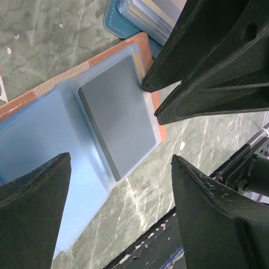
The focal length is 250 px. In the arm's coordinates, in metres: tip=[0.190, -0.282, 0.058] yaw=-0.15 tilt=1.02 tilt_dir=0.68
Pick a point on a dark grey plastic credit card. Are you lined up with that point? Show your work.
Dark grey plastic credit card: at (117, 119)
Going straight down, the gripper lands at: (83, 148)
Offset right in the picture ≈ 0.029 m
Offset up in the picture ≈ 0.016 m
Picture right, in the arm's axes = (cos(yaw), sin(yaw)) = (cos(-0.15), sin(-0.15)) = (0.989, -0.149)
Picture up, in the arm's axes = (-sin(yaw), cos(yaw)) = (0.149, 0.989)
Move = offset right · picture right + offset up · picture up = 0.029 · (0.989, -0.149) + 0.016 · (0.149, 0.989) = (0.031, 0.012) m
Goal = tip + move = (0.190, -0.282) + (0.031, 0.012) = (0.221, -0.270) m
Distance to move = √(0.031² + 0.012²) = 0.033 m
Lined up (within 0.02 m)? 0.033 ≥ 0.02, so no
